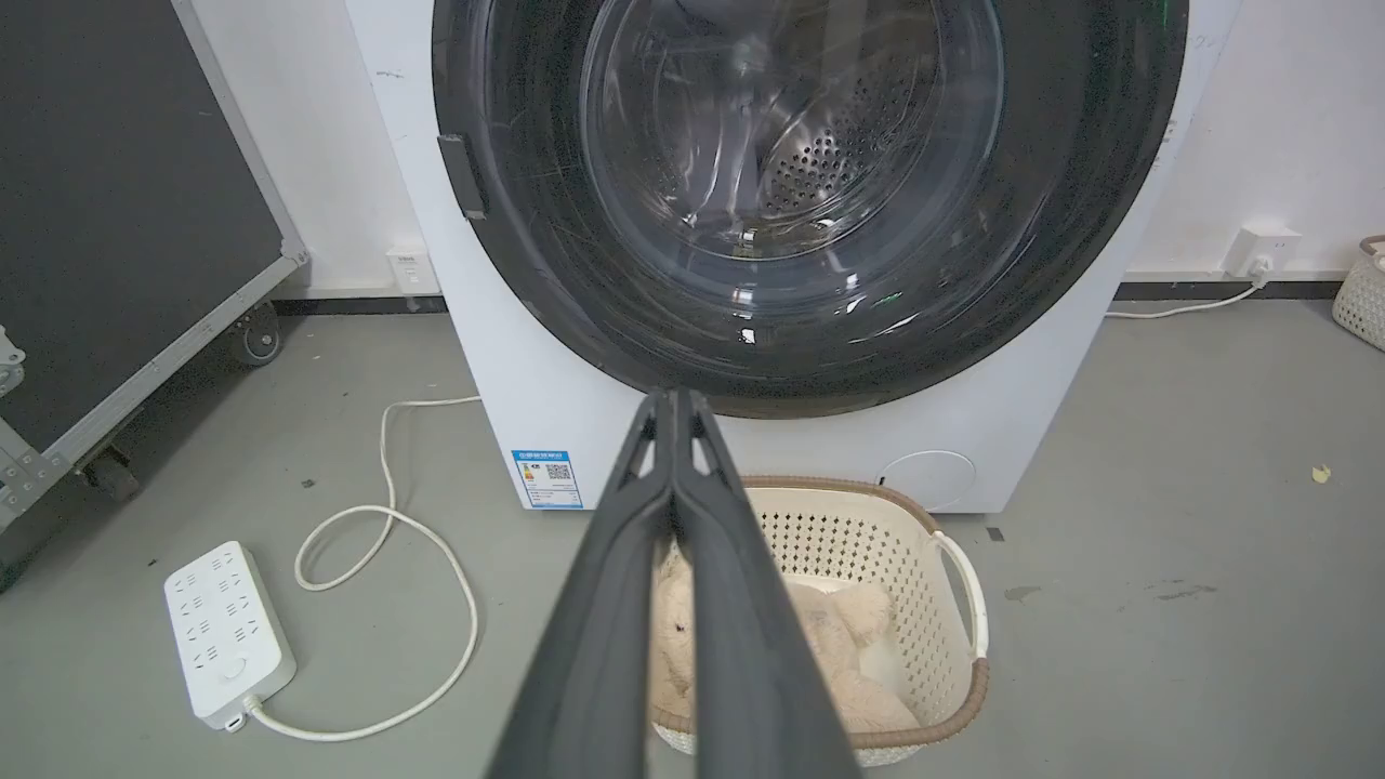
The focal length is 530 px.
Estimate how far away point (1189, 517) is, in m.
0.664
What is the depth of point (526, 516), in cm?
72.6
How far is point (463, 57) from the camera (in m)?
0.345
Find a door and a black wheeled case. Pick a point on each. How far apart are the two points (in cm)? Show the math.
Door: pixel (1082, 216), depth ≈ 36.9 cm
Black wheeled case: pixel (118, 207), depth ≈ 73.9 cm
Offset in the image plane ≈ 113.6 cm
Depth offset = 73.9 - 36.9 = 37.0 cm
Straight-line distance = √(offset in the image plane² + depth offset²) = √(113.6² + 37.0²) = 119.5 cm
